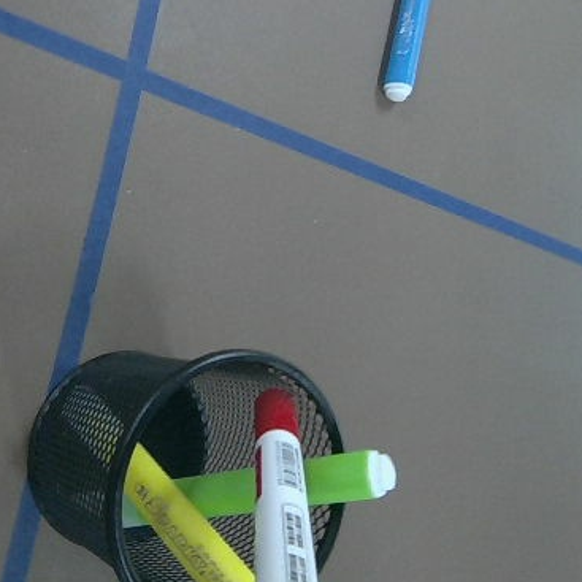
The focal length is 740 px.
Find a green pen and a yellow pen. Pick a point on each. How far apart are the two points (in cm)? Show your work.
Green pen: pixel (344, 478), depth ≈ 23.0 cm
Yellow pen: pixel (211, 562), depth ≈ 23.1 cm
Gap in the image plane ≈ 4.9 cm
Depth gap = 23.1 − 23.0 = 0.1 cm
Total distance = √(gap in the image plane² + depth gap²) = √(4.9² + 0.1²) = 4.9 cm
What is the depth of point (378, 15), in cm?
41.9
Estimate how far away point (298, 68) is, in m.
0.386
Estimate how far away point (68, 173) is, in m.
0.317
